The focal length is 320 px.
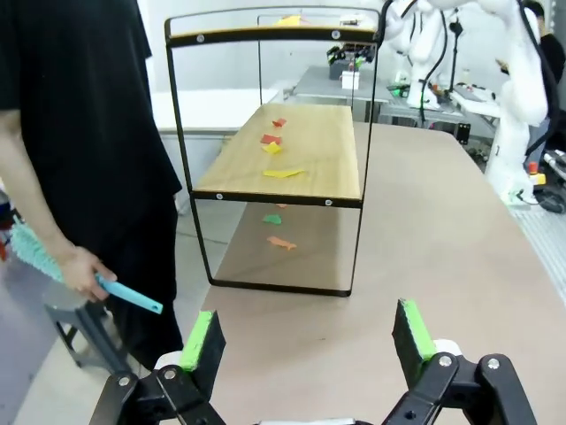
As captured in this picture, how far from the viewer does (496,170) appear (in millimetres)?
894

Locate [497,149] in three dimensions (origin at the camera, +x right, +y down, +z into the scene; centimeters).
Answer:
(69.3, -22.4, 88.1)

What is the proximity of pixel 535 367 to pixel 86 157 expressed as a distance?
0.791 meters

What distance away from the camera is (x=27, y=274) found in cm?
158.8

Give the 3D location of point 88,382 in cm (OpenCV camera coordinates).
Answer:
(-86.1, 71.5, 107.6)

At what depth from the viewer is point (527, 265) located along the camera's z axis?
46.9 cm

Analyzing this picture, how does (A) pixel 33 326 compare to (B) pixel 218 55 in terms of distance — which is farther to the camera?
(B) pixel 218 55

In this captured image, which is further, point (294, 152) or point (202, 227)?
point (202, 227)

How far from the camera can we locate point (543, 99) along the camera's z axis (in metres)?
0.643

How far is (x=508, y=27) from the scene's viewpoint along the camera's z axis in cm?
59.3

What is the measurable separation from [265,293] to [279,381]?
0.140 metres

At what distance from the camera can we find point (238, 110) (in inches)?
48.12

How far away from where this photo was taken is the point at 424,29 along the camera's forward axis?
164.0cm

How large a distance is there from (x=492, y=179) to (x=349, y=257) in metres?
0.741

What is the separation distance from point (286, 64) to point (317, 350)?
3.702 m

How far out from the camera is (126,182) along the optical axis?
589mm
